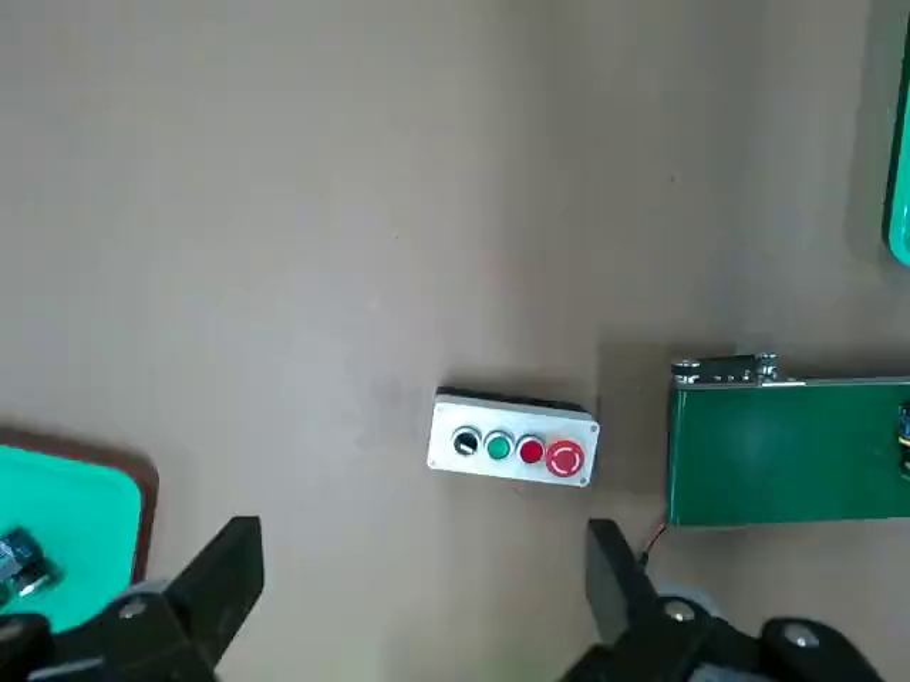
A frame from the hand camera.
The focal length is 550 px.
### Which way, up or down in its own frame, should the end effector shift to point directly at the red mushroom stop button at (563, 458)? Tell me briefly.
You'd move down.

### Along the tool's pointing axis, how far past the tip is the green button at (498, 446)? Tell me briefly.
39.0 centimeters in the pointing direction.

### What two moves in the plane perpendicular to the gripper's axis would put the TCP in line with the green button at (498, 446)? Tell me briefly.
You'd move 4.3 centimeters to the right and 9.8 centimeters down.

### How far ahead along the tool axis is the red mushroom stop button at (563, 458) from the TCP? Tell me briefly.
Roughly 38.4 centimeters.

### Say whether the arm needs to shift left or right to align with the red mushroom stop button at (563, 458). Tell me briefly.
The answer is right.

